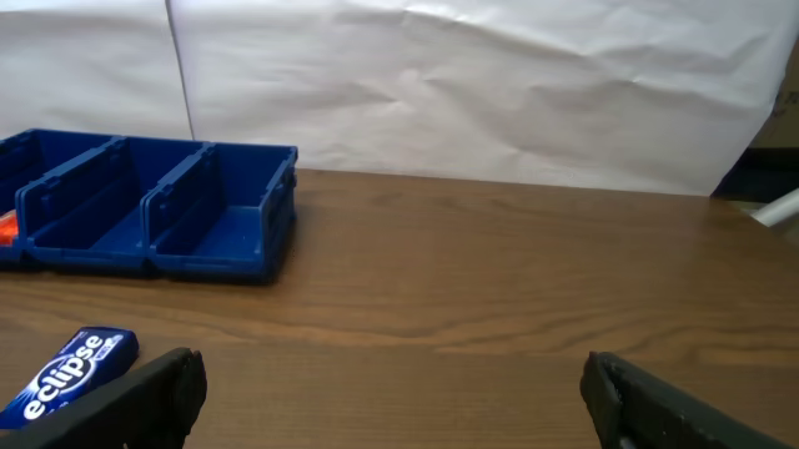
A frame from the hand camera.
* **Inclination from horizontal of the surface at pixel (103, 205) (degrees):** 89
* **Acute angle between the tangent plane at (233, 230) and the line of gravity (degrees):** 90
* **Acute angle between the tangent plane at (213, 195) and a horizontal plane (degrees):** 88
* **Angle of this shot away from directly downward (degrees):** 60
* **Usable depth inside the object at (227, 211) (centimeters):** 7.8
